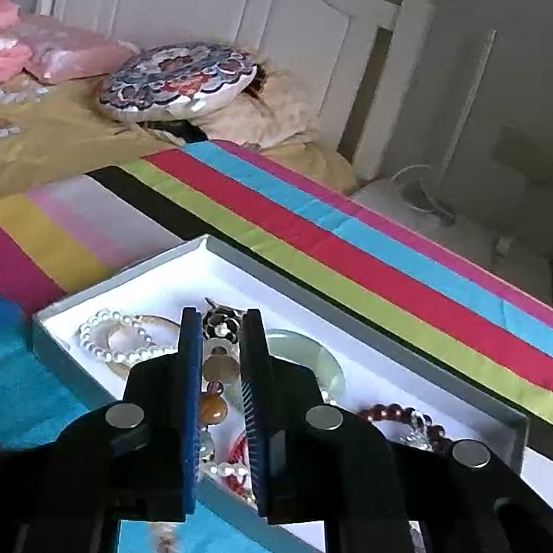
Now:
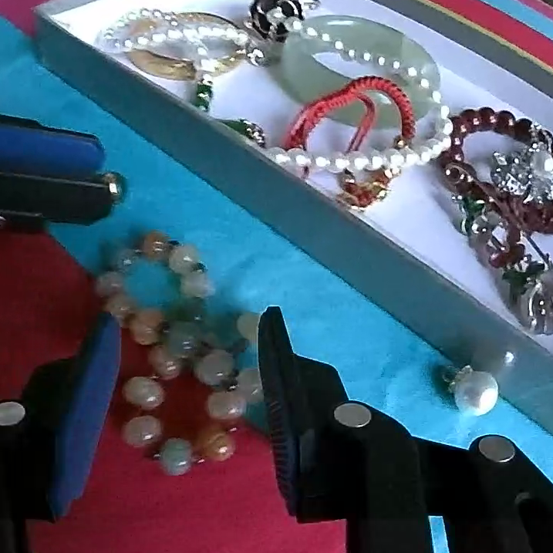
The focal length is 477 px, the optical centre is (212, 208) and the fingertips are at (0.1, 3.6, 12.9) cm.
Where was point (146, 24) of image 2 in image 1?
[117, 326]
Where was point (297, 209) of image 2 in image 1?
[239, 513]
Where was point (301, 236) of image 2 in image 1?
[242, 525]
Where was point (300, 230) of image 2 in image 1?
[241, 523]
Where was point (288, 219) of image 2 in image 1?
[233, 517]
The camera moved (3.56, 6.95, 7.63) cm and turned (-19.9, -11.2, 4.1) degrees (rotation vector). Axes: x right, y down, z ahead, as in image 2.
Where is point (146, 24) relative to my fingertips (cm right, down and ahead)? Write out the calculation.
In image 1: (117, 326)
Lens distortion: too large to triangulate
Depth ≈ 24.3 cm
Right of the camera ≈ -3.6 cm
Down from the camera ≈ -10.0 cm
Offset = (right, down, depth) − fingertips = (-3.6, -10.0, 24.3) − (0.1, 3.6, 12.9) = (-3.7, -13.6, 11.4) cm
Between the fingers? no
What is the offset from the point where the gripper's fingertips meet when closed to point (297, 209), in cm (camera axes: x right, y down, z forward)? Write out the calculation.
In image 1: (239, 513)
Lens distortion: too large to triangulate
Depth ≈ 14.6 cm
Right of the camera = (x − centre x) × depth ÷ focal length = (297 − 212) × 14.6 ÷ 477 = 2.6 cm
Down from the camera = (y − centre y) × depth ÷ focal length = (209 − 208) × 14.6 ÷ 477 = 0.0 cm
Offset = (right, down, depth) − fingertips = (2.6, 0.0, 14.6) − (0.1, 3.6, 12.9) = (2.5, -3.6, 1.7) cm
Between the fingers? no
